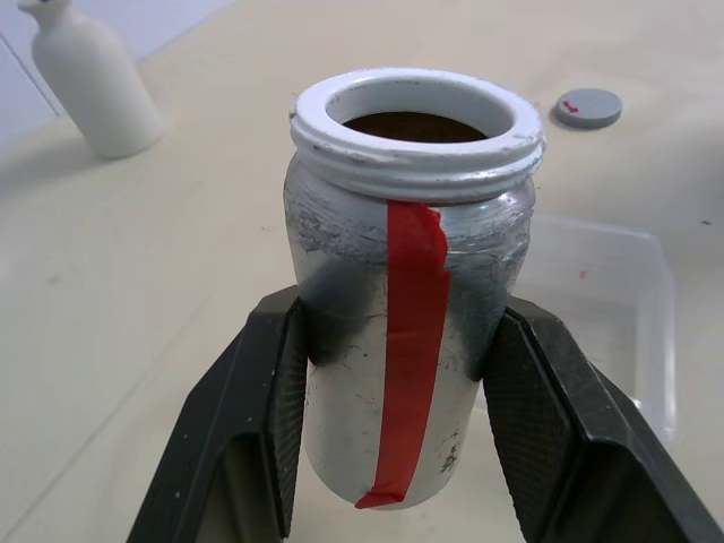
How far is the surface at (614, 113) from me, looking through this camera? Measure in centimeters. 36.3
How far is the surface at (566, 365) from me, looking through this camera? Measure in centimeters. 6.7
How far is the surface at (315, 135) from me, looking through this camera? Measure in centimeters. 6.4
How far is the surface at (242, 353) from me, looking through this camera? Measure in centimeters. 7.0
How far is the surface at (393, 347) from me, looking through this camera? Measure in centimeters. 7.5
How far is the surface at (428, 475) from me, looking through this camera? Measure in centimeters. 10.1
Roughly how far is the surface at (242, 353) from the surface at (614, 113) in the actual scene? Measure in centimeters. 39.7
